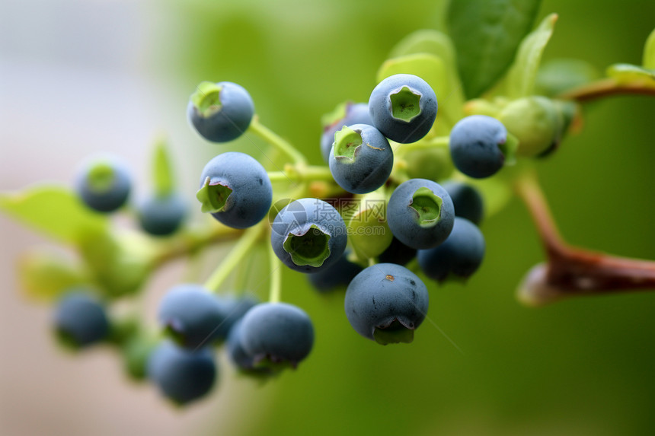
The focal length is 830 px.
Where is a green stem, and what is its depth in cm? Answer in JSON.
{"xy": [234, 257], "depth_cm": 17.0}
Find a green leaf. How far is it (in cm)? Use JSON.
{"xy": [529, 59], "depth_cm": 15.5}
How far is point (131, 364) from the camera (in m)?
0.214
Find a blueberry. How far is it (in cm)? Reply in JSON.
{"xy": [386, 303], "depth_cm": 13.2}
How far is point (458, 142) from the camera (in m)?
0.143
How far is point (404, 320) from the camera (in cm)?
13.4
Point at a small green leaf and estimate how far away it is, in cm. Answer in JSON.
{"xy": [448, 60], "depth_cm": 17.1}
